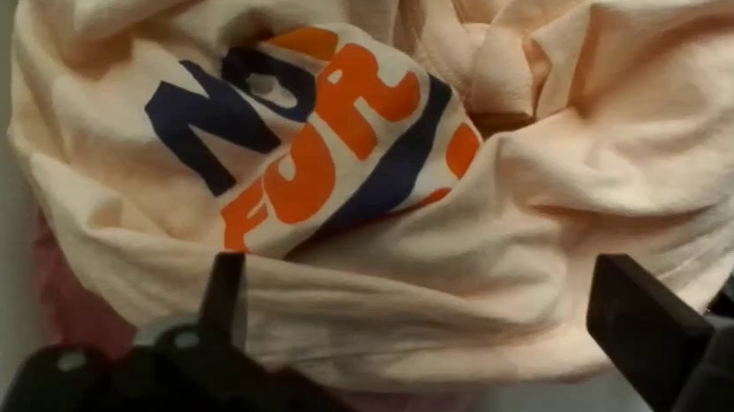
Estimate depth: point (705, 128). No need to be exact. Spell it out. Twenty-one centimetres.
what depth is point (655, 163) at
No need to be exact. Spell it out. Twenty-one centimetres.
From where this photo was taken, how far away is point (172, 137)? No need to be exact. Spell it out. Twenty centimetres.
